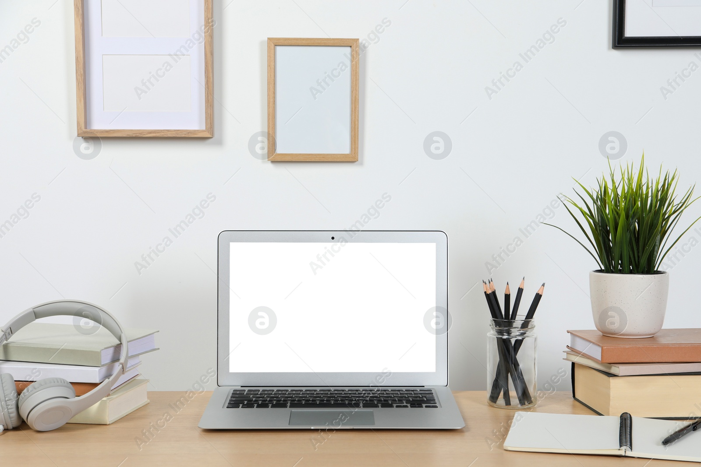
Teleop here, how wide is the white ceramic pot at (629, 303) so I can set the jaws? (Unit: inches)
~3.9 inches
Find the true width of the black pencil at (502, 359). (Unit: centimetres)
~0.8 centimetres
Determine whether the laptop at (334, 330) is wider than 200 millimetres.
Yes
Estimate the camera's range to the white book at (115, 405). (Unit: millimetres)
~842 millimetres
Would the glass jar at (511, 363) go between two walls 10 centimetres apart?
Yes
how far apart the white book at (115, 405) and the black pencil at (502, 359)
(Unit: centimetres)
~52.3 centimetres
